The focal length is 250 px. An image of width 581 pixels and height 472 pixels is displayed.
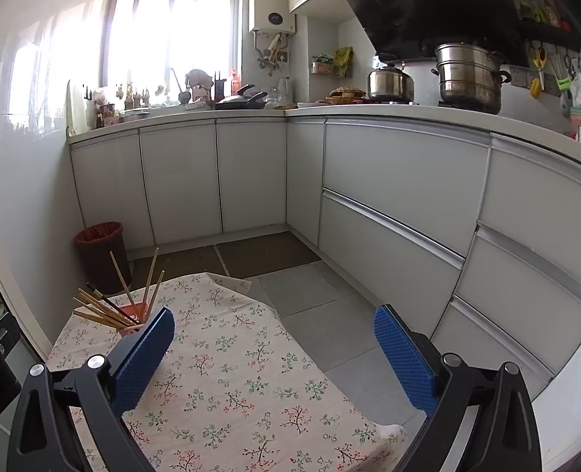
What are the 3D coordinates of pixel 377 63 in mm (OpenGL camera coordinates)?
(567, 1084, -1215)

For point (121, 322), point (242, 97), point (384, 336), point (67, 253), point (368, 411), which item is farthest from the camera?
point (242, 97)

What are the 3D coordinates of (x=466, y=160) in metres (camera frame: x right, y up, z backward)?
(0.440, 0.188, -0.482)

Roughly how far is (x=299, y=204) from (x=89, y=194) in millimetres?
1163

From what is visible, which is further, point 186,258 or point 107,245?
point 186,258

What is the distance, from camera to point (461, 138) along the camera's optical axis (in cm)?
47.6

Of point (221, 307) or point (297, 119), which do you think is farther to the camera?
point (297, 119)

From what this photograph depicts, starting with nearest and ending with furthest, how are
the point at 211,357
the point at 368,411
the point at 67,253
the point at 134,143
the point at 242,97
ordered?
the point at 211,357 → the point at 368,411 → the point at 67,253 → the point at 134,143 → the point at 242,97

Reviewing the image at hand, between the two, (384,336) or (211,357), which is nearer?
(384,336)

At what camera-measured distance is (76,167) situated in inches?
34.22

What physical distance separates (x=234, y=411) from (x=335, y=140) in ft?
3.196

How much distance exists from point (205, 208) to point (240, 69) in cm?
113.0

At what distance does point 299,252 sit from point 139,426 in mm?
1192

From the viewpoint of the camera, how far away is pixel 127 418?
0.919ft

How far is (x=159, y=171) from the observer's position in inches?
43.62

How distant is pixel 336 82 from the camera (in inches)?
60.02

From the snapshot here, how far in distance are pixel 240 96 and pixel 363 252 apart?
1.173 m

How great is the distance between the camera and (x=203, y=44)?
4.603 feet

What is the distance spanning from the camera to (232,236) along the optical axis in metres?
1.463

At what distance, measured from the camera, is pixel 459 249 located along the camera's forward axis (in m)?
0.551

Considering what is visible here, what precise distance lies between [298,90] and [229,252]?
49.50 inches

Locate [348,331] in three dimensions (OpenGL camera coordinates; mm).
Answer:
(221, -357, -865)

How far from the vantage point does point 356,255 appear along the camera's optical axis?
0.988 metres
